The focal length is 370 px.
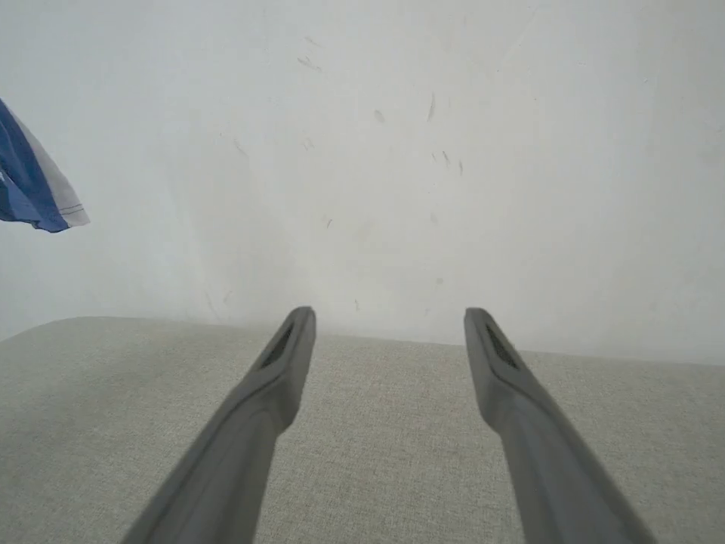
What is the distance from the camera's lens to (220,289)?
0.631 m

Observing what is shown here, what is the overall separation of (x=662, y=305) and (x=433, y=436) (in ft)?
1.160

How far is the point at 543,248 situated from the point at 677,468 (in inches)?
10.43

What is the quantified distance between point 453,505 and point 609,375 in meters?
0.229

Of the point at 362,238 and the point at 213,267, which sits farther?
the point at 213,267

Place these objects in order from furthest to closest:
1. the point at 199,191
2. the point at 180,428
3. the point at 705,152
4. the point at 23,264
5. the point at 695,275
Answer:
1. the point at 23,264
2. the point at 199,191
3. the point at 695,275
4. the point at 705,152
5. the point at 180,428

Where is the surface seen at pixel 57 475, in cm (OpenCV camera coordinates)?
(-22.3, 14.9, 27.9)

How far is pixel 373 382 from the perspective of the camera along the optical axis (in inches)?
14.14

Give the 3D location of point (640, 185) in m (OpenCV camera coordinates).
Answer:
(0.306, -0.096, 0.384)

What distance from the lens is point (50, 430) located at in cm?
33.0

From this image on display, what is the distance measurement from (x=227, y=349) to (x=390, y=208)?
262 millimetres

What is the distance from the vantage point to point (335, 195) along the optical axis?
1.647 feet

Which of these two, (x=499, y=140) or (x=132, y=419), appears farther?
(x=499, y=140)

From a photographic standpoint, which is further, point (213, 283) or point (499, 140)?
point (213, 283)

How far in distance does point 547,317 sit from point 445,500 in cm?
32.2

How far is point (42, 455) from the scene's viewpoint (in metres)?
0.300

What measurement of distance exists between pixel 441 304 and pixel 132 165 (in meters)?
0.508

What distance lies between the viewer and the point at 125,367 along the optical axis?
42.2cm

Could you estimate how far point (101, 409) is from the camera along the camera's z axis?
1.152 feet

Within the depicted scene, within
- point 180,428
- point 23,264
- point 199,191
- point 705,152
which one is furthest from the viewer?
point 23,264

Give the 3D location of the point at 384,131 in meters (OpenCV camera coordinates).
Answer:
(0.027, -0.170, 0.449)

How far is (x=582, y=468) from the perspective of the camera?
58mm

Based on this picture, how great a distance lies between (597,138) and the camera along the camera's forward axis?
1.247 ft
